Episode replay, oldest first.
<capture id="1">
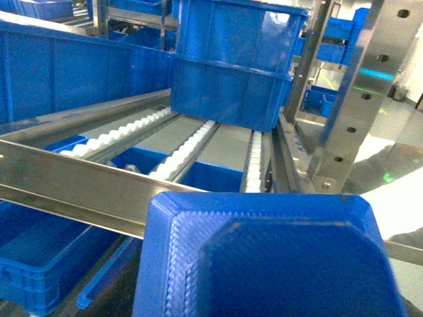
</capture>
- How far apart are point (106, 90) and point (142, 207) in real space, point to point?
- 48.7 cm
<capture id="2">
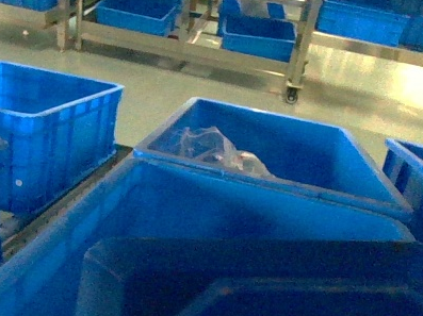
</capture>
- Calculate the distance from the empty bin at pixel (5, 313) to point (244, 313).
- 22.9 cm
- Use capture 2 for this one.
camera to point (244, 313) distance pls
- 7.4 cm
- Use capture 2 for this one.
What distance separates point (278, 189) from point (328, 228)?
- 7.3 cm
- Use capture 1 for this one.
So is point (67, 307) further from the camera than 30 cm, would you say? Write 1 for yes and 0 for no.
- 1
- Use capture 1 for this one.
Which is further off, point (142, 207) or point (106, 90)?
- Point (106, 90)
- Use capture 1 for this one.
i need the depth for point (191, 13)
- 71.8 cm
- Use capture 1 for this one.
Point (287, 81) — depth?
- 72.3 cm
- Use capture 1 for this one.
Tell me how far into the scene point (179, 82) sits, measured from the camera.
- 78.8 cm
